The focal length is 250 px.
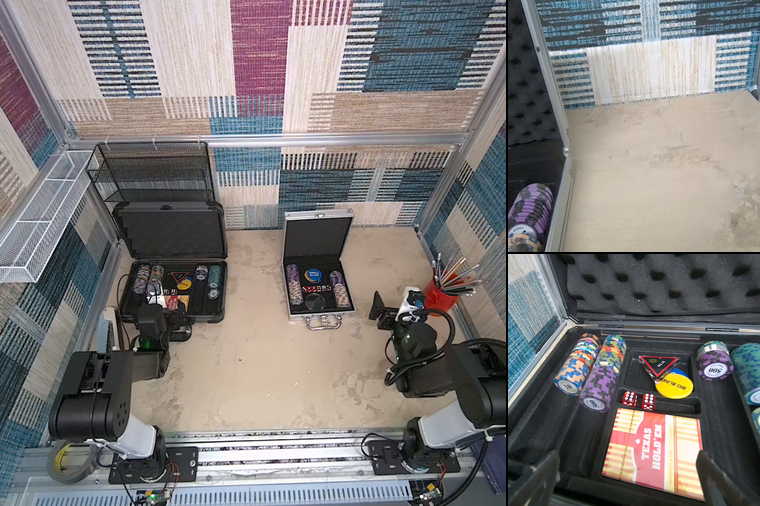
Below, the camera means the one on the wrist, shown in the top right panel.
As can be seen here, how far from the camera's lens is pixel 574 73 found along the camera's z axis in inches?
19.40

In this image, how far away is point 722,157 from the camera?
1.110 ft

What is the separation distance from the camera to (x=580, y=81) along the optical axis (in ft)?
1.640

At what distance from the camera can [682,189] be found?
0.299m

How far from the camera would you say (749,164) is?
0.320 meters

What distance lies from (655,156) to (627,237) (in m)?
0.128

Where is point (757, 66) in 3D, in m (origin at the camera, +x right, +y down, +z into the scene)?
(0.256, -0.114, 0.489)

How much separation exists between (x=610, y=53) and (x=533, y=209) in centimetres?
31.1

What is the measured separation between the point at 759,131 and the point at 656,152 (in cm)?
16.7

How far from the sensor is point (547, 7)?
0.439 metres

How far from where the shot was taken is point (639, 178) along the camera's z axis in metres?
0.322

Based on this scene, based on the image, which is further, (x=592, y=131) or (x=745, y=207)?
(x=592, y=131)

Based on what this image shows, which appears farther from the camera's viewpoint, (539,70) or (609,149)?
(609,149)

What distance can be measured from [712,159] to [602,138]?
0.570 feet

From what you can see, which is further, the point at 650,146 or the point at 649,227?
the point at 650,146

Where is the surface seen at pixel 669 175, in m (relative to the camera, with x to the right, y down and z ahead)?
(0.048, 0.061, 0.321)

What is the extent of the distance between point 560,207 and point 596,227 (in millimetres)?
42

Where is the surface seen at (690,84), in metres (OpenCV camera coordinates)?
(0.120, -0.081, 0.507)

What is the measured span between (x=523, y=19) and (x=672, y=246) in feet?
0.846

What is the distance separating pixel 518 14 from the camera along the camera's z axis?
0.835 ft

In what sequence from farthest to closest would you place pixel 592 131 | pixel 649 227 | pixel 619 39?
1. pixel 619 39
2. pixel 592 131
3. pixel 649 227

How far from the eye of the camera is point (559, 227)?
25.0cm

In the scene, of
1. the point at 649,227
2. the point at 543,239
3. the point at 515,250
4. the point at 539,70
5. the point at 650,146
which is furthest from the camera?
the point at 650,146
